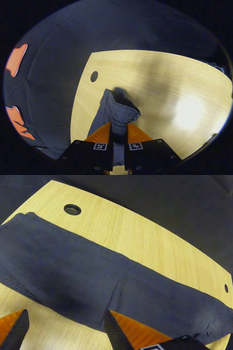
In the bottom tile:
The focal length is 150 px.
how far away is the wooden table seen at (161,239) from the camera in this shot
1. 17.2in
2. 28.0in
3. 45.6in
1. 17.2in
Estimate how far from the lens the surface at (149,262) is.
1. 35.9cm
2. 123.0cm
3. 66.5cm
1. 35.9cm
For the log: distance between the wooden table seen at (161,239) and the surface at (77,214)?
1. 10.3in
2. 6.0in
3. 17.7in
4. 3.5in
1. 10.3in
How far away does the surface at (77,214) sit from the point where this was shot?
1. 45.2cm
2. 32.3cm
2. 32.3cm
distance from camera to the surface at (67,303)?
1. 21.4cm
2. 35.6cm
1. 21.4cm
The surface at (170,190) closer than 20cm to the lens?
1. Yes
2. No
2. No
